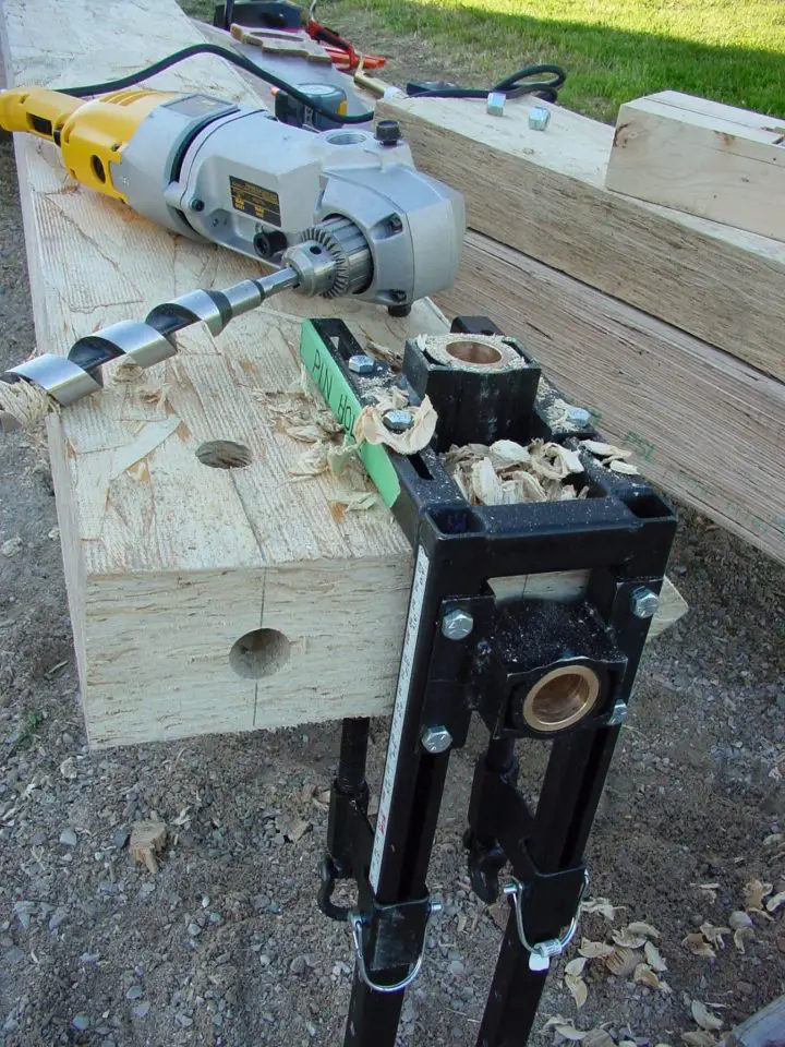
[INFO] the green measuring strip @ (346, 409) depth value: 101.6 centimetres
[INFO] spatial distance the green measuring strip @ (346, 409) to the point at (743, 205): 58.0 centimetres
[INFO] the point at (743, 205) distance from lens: 142.2 centimetres
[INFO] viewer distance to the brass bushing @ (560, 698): 93.2 centimetres
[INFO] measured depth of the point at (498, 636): 90.2 centimetres
